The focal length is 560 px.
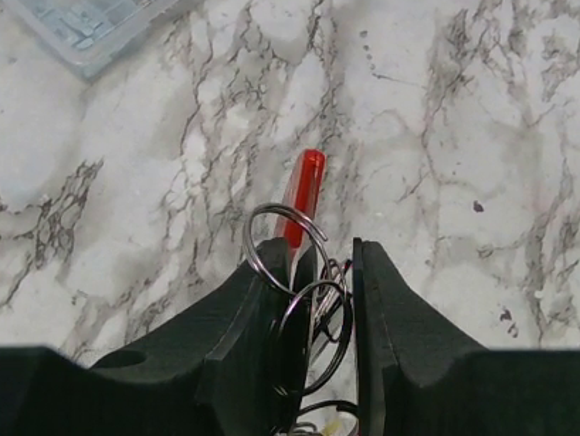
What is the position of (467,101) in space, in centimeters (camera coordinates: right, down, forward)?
(13.8, -9.0, 41.7)

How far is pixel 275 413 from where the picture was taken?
0.12m

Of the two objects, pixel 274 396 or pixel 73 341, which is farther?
pixel 73 341

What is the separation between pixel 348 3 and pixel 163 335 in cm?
37.9

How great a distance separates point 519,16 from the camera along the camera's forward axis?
452 mm

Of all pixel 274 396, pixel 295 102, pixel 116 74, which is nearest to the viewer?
pixel 274 396

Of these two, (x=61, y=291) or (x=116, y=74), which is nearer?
(x=61, y=291)

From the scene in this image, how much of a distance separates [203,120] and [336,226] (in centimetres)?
11.1

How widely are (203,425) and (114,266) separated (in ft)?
0.91

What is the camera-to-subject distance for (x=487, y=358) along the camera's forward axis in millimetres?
34

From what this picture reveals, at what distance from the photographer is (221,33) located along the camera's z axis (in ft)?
1.25

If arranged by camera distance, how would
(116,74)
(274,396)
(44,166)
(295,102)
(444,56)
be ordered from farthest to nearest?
(444,56), (295,102), (116,74), (44,166), (274,396)

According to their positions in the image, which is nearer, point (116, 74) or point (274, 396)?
point (274, 396)

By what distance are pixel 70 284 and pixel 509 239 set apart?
11.50 inches

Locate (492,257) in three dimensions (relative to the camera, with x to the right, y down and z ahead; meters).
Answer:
(0.146, 0.029, 0.389)

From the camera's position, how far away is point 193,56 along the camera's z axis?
1.225 feet

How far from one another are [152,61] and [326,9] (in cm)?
13.5

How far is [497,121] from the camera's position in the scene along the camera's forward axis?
1.374 ft

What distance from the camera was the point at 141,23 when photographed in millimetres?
330

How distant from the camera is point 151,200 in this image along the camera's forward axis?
0.34 meters

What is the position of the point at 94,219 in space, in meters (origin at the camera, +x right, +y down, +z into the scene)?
(-0.112, 0.000, 0.334)

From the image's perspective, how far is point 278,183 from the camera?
0.37 m

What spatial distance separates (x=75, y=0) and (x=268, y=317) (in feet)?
0.90
